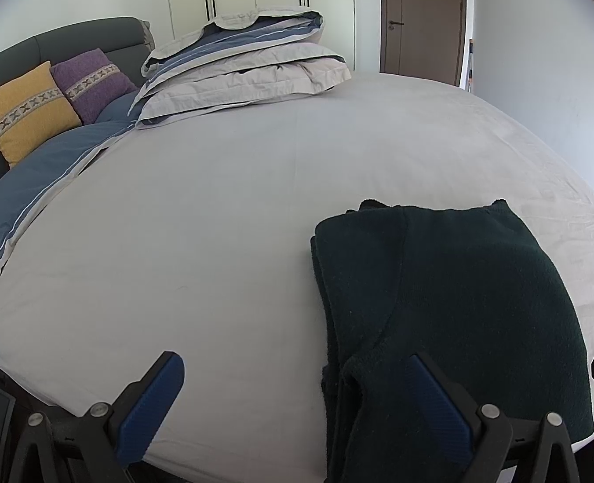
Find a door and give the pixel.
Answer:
[425, 22]

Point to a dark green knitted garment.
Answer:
(447, 321)

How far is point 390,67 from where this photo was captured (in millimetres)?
2297

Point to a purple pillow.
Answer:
(95, 84)

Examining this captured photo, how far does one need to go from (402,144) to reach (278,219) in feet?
1.078

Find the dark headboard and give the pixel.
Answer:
(7, 57)

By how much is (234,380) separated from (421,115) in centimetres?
76.0

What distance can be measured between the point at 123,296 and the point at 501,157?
2.437ft

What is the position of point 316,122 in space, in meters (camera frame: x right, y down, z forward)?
(0.045, -0.276, 0.581)

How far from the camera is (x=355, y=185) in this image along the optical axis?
37.2cm

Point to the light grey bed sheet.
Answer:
(205,233)

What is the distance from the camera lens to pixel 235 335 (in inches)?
8.28

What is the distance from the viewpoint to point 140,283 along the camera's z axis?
256 mm

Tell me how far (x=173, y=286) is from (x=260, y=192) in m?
0.178

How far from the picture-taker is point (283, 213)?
329 mm

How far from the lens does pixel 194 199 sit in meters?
0.368

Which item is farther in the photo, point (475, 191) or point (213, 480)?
point (475, 191)

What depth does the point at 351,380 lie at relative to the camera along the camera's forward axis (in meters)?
0.138

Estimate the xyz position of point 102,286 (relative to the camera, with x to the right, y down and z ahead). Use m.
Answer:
(-0.230, 0.045, 0.255)

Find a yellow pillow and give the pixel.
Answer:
(25, 110)

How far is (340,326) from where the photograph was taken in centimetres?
17.4

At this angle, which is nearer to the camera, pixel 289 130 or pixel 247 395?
pixel 247 395
